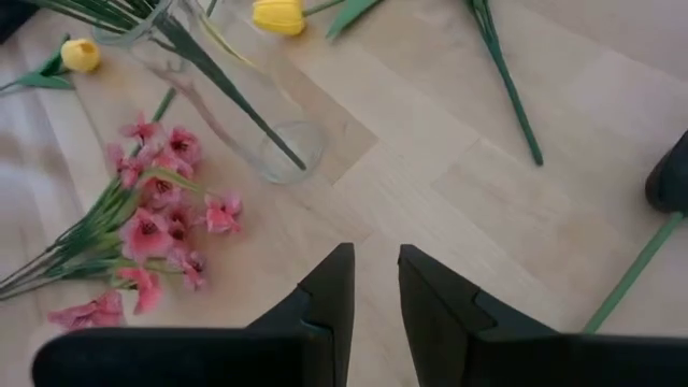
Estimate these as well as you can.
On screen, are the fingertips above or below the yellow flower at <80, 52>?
below
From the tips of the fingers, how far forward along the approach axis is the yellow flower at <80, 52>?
approx. 31.1 cm
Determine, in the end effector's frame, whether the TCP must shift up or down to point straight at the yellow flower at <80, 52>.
up
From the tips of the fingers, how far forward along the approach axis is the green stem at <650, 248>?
approx. 5.7 cm
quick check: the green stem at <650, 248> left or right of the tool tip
right
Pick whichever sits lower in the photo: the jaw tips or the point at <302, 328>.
the point at <302, 328>
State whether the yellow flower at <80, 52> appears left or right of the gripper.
left
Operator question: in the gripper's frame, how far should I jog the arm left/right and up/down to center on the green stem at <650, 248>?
right 14.2 cm and down 3.0 cm
